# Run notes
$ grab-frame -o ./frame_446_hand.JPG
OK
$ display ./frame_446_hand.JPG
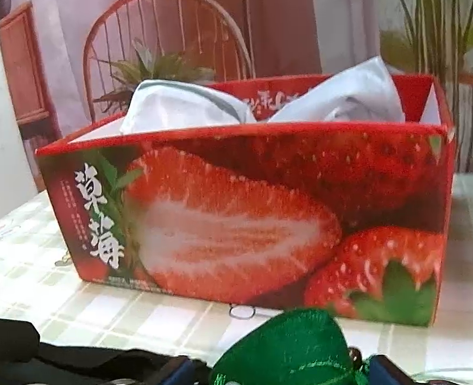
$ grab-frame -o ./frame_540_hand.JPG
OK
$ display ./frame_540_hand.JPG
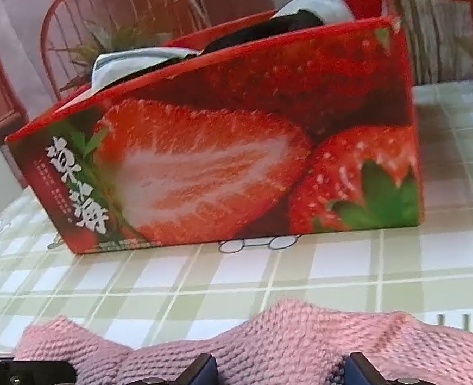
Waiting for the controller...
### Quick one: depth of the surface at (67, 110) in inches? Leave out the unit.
11

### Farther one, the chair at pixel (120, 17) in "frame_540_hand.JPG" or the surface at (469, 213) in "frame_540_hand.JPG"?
chair at pixel (120, 17) in "frame_540_hand.JPG"

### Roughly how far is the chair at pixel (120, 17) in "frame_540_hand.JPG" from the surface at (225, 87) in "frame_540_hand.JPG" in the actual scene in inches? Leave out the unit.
22

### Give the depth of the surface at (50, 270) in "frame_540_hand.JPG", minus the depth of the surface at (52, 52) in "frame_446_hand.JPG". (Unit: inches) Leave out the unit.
-19

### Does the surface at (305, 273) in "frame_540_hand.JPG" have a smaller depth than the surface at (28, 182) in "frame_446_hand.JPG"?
yes

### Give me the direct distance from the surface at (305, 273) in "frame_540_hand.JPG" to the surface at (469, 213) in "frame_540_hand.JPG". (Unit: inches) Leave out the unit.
5

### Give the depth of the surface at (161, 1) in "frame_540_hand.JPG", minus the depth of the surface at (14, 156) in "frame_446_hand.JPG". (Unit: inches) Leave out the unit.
-20

